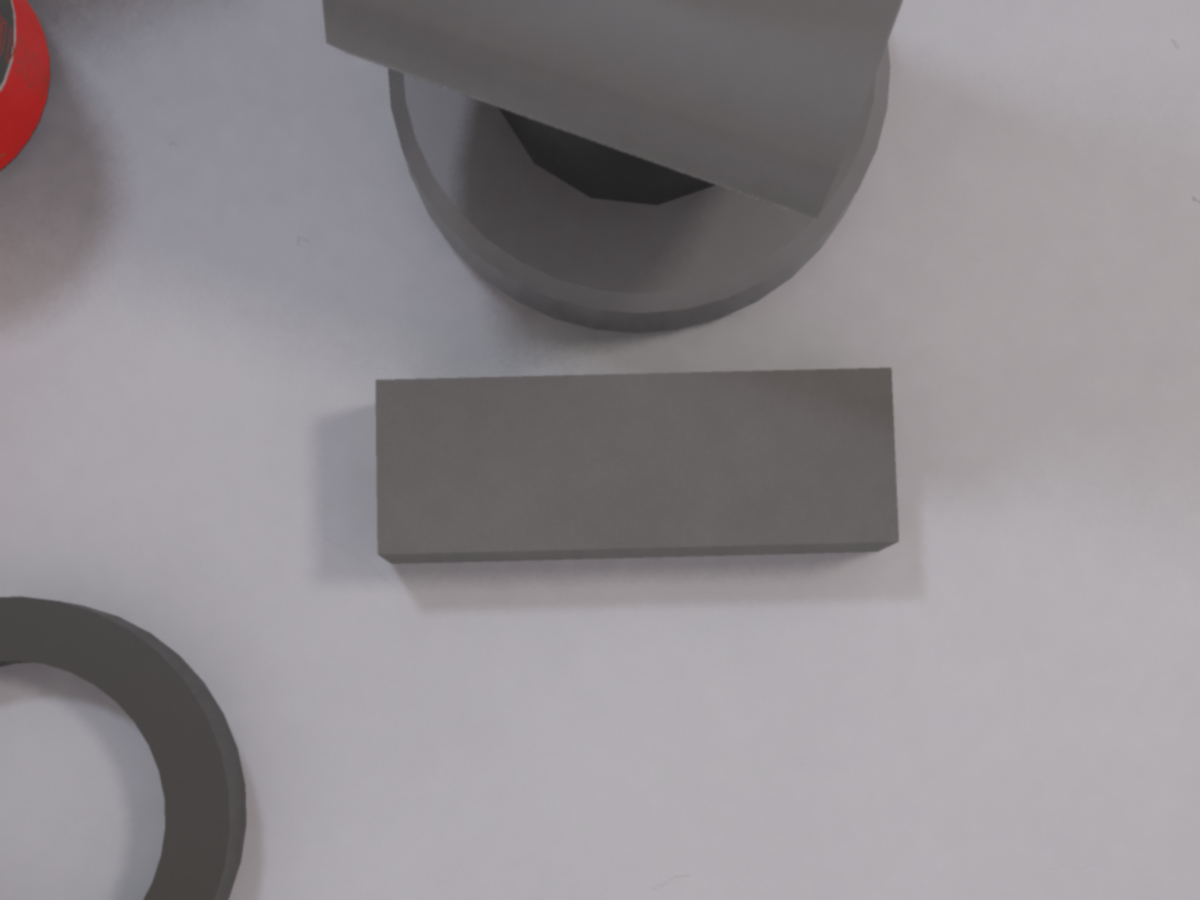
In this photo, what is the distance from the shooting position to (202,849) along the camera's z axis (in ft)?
1.563

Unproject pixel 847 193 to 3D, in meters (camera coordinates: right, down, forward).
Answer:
(0.060, -0.062, 0.488)

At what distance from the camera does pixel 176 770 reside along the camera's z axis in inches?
18.85

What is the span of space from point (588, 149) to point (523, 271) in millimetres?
50

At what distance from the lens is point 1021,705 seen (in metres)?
0.506

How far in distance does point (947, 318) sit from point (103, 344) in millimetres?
217

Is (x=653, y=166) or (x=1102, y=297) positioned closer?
(x=653, y=166)

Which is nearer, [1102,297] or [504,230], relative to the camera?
[504,230]

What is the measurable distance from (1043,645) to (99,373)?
250 mm

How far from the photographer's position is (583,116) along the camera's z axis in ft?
1.260

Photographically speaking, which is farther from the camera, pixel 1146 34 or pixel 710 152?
pixel 1146 34

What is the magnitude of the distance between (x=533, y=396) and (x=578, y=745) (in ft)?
0.297

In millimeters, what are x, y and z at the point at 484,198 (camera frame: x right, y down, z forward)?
(-28, -61, 485)

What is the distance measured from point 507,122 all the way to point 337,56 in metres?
0.064

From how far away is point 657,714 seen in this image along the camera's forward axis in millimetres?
505

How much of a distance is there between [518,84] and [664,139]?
0.097ft

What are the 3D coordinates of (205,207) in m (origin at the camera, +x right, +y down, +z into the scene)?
(-0.102, -0.063, 0.520)

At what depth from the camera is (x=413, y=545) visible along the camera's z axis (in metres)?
0.475

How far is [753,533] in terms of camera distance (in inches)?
18.75

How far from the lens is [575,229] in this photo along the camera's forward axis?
484mm

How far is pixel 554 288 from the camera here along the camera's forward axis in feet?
1.590

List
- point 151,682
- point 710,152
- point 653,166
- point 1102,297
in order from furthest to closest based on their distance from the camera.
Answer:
point 1102,297, point 151,682, point 653,166, point 710,152

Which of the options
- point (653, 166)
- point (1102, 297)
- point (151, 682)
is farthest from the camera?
point (1102, 297)
